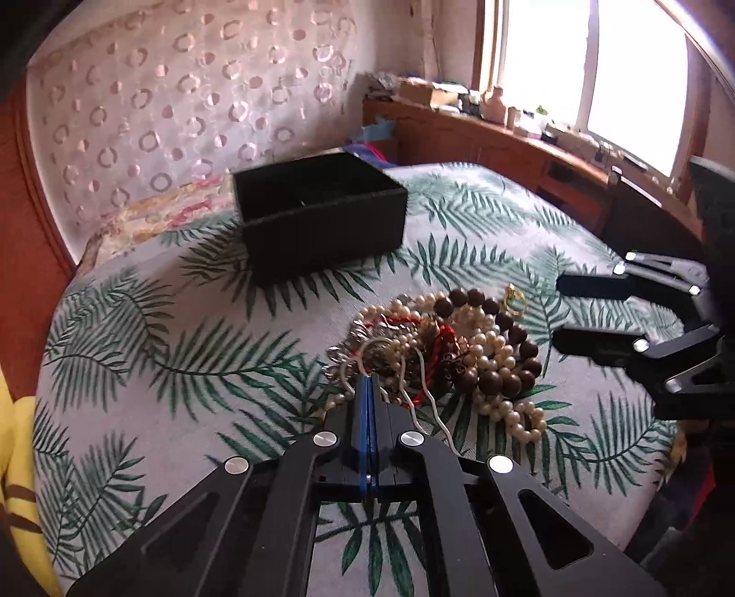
(1) Where along the depth axis is the black box at (321, 215), counting from the camera? Use inches. Number only.
Solution: 7.2
(2) Depth to the leaf-print bench at (161, 349), please. Use inches. Number only.
Solution: 6.4
(3) Report the depth value at point (190, 406). Use inches. Number only.
Solution: 5.5
(4) Give me the range from the camera to point (378, 291). Use inches. Number only.
Solution: 8.1
